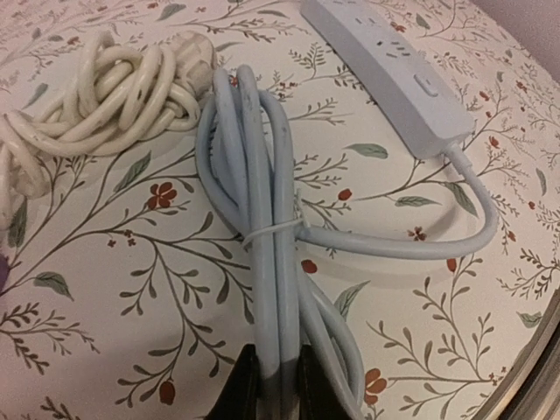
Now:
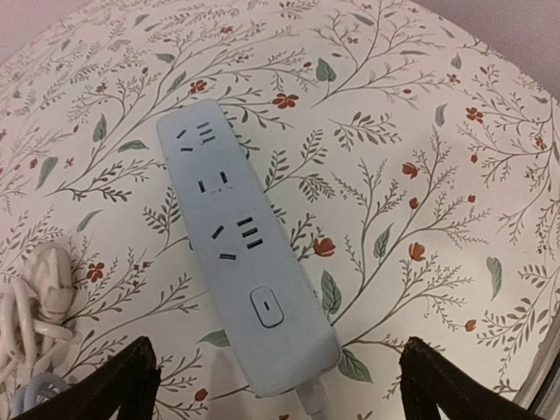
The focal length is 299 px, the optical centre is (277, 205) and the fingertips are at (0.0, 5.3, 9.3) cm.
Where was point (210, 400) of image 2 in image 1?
[353, 201]
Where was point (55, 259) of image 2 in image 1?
[209, 45]
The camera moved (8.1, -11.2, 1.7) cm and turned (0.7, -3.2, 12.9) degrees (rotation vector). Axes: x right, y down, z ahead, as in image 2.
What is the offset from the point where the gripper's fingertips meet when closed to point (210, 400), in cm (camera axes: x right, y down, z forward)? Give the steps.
Same point in image 1: (353, 201)
Lens distortion: too large to triangulate
Depth by eye ≈ 13.1 cm
Right of the camera ≈ -3.5 cm
Down from the camera ≈ 10.2 cm
Offset = (right, down, depth) − fingertips = (-3.5, 10.2, 13.1) − (0.0, 5.3, 9.3) = (-3.5, 4.9, 3.8) cm
Between the fingers? no
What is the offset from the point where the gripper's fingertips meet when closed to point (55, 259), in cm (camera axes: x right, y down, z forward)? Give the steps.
Same point in image 1: (209, 45)
Lens distortion: too large to triangulate
Depth by eye ≈ 14.1 cm
Right of the camera ≈ -13.1 cm
Down from the camera ≈ 3.2 cm
Offset = (right, down, depth) − fingertips = (-13.1, 3.2, 14.1) − (0.0, 5.3, 9.3) = (-13.1, -2.1, 4.8) cm
Between the fingers? no
